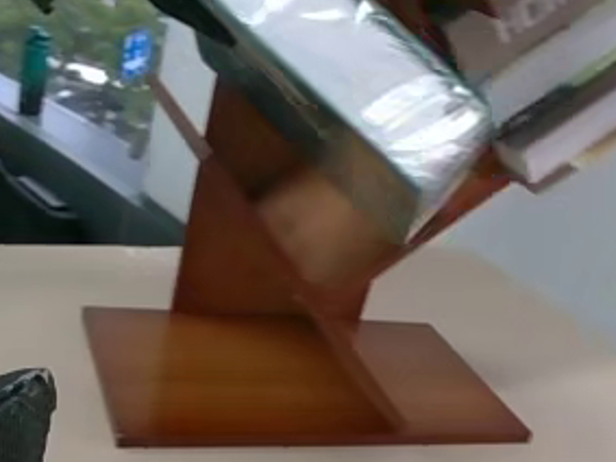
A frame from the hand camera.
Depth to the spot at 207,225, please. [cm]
Somewhere near 60.4 cm.
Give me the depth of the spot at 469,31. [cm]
It's 44.6 cm away.
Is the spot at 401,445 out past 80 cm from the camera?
no
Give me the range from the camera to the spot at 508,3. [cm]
43.9 cm, roughly.
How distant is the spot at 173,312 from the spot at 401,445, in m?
Around 0.192 m.
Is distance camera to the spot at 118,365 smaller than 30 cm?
no
